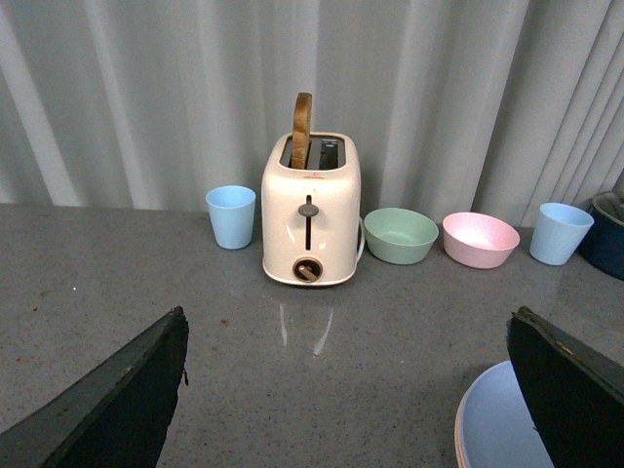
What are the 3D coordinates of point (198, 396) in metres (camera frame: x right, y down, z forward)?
(-0.118, 0.162, 0.402)

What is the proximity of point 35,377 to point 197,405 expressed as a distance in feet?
0.605

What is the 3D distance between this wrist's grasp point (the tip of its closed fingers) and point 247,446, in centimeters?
31.5

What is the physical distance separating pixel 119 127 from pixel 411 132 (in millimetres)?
495

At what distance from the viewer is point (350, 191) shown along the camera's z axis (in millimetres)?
480

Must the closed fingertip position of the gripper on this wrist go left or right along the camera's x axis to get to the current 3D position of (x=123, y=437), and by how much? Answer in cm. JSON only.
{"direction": "left", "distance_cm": 4.3}

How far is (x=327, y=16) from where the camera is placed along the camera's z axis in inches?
22.69

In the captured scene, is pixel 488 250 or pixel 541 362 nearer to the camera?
pixel 541 362

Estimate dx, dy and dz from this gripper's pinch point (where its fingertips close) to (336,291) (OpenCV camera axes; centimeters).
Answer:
(2.7, 5.2, 45.5)

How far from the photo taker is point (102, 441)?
0.212ft

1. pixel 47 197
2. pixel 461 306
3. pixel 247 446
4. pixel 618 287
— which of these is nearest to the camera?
pixel 247 446

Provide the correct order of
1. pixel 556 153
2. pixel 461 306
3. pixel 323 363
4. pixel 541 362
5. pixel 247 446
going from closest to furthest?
pixel 541 362, pixel 247 446, pixel 323 363, pixel 461 306, pixel 556 153

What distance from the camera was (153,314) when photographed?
1.655ft

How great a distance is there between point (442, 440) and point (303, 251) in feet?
0.861

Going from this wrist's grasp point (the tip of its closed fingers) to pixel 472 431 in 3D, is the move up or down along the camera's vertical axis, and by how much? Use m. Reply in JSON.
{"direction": "down", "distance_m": 0.155}

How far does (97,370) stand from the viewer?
0.073 m

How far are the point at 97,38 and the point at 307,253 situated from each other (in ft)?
1.477

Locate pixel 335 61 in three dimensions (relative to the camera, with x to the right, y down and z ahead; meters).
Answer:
(0.039, -0.286, 0.623)

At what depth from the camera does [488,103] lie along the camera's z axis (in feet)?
1.961

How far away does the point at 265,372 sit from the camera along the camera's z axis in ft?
1.410

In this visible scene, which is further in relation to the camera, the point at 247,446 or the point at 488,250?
the point at 488,250

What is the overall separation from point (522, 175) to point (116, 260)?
0.686 m

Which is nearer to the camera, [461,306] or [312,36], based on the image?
[461,306]

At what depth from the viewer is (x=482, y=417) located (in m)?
0.370

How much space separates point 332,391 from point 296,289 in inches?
7.01

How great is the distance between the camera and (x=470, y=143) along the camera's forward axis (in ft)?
2.086

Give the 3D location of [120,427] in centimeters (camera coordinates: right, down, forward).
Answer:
(-3.4, 3.4, 6.9)
